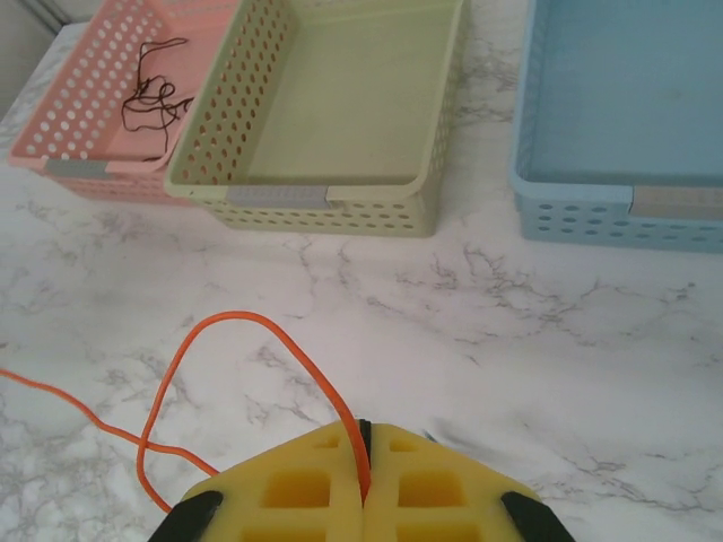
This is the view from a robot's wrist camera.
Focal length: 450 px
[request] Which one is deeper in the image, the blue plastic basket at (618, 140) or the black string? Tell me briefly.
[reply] I'd go with the black string.
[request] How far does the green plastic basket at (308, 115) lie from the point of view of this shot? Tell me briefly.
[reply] The depth is 441 mm.
